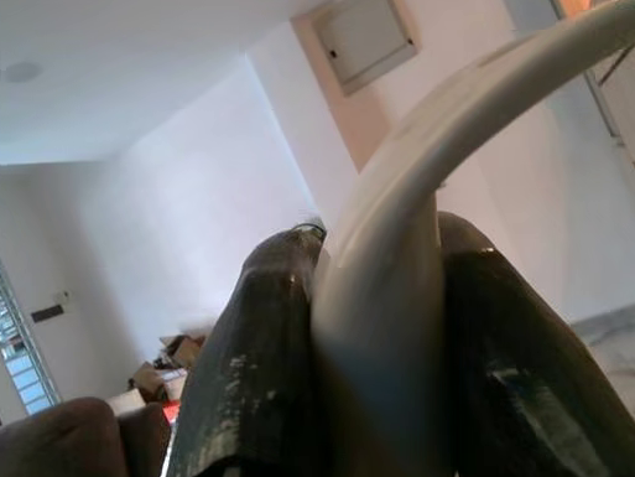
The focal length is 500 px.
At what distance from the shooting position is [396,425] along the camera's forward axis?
65 millimetres

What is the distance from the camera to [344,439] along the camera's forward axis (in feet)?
0.215

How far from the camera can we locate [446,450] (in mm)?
67

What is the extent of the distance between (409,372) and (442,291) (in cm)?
1.1

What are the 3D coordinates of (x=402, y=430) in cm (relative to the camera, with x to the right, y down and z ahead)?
(1.1, 2.5, 6.5)

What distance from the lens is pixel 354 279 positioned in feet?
0.202

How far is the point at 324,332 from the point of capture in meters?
0.065

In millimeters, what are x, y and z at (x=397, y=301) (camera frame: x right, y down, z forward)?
(10, 8, 61)

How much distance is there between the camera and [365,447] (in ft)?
0.216

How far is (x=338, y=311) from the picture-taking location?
0.063 m

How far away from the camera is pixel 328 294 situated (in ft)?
0.212

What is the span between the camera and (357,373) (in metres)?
0.064

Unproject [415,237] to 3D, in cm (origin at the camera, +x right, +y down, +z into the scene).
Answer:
(1.2, 0.0, 6.2)
